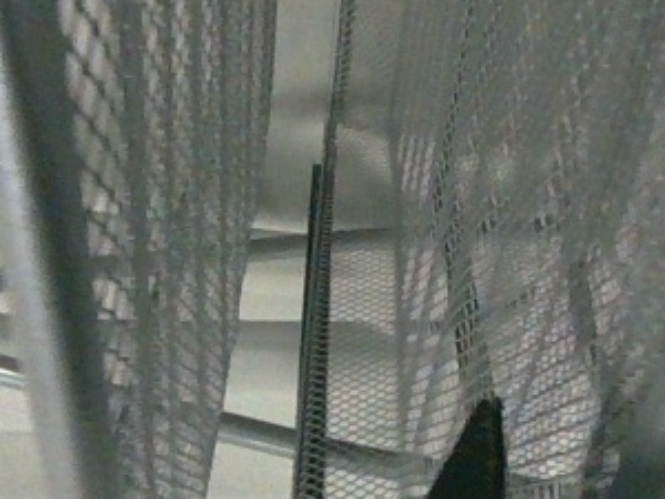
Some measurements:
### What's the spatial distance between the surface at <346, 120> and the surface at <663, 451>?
I'd say 352 mm.

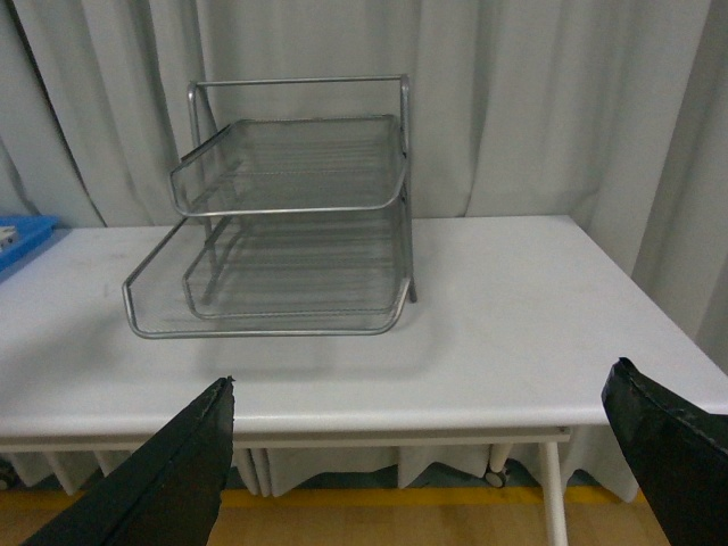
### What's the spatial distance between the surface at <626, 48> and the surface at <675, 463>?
I'd say 741 mm.

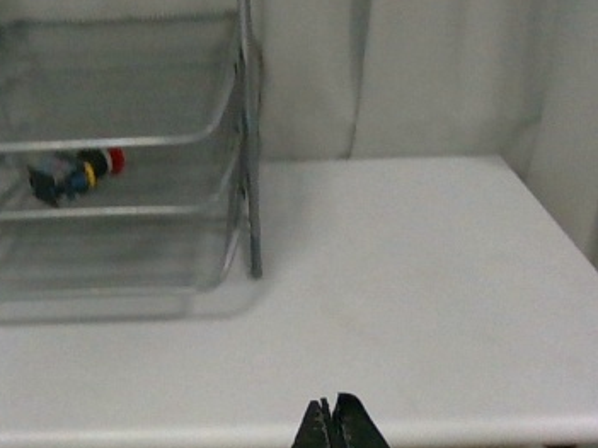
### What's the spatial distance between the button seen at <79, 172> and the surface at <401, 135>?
I'd say 418 mm.

